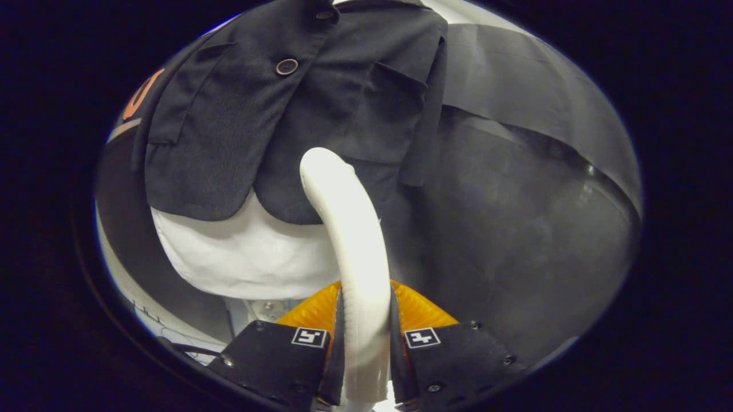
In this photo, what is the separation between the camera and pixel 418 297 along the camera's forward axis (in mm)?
109

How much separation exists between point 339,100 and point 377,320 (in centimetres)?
19.5

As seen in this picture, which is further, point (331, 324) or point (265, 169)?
point (265, 169)

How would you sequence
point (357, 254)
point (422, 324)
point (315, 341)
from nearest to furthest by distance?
point (315, 341) < point (422, 324) < point (357, 254)

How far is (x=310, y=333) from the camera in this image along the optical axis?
0.060 metres

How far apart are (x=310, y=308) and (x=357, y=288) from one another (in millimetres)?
33

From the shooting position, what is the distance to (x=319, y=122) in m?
0.139

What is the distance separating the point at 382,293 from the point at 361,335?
36 mm

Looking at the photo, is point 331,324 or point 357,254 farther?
point 357,254

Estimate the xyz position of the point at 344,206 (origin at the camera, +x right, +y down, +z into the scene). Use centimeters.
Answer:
(-1.8, -0.2, 11.9)

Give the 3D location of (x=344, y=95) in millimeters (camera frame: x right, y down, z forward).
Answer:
(-24, -115, 131)

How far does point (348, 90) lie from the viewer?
0.129 m

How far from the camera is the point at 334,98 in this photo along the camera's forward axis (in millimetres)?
130

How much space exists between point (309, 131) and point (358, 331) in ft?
0.583

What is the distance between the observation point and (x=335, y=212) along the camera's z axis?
0.390 feet

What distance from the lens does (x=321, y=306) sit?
9.4 cm

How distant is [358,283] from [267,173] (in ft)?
0.425

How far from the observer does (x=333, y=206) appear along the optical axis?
0.390 feet

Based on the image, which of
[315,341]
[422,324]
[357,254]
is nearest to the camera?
[315,341]

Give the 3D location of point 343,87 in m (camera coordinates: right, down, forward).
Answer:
(-0.024, -0.122, 0.125)

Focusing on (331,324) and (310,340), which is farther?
(331,324)

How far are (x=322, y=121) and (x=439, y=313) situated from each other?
7.34 inches

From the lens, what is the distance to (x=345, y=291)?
108 mm
